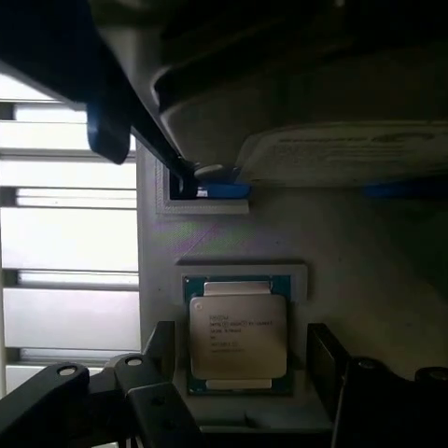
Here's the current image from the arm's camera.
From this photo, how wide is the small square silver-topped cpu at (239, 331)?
Roughly 4.2 centimetres.
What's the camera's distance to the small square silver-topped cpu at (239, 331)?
Looks like 15.8 centimetres.
